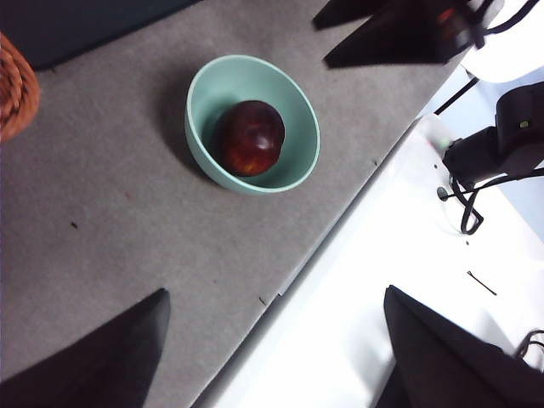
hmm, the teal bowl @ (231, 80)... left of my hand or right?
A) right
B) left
B
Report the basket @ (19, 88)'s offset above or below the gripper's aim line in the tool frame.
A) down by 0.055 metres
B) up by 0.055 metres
B
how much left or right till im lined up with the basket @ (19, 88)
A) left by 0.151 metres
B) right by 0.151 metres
A
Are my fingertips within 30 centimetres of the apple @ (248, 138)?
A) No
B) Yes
B
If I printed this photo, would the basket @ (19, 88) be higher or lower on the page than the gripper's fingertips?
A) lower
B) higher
B
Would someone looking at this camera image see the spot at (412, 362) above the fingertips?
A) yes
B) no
B
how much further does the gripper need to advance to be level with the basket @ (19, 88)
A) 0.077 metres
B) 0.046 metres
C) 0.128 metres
C
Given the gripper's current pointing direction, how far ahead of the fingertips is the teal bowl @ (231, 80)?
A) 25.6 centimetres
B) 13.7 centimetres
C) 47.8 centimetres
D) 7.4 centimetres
A
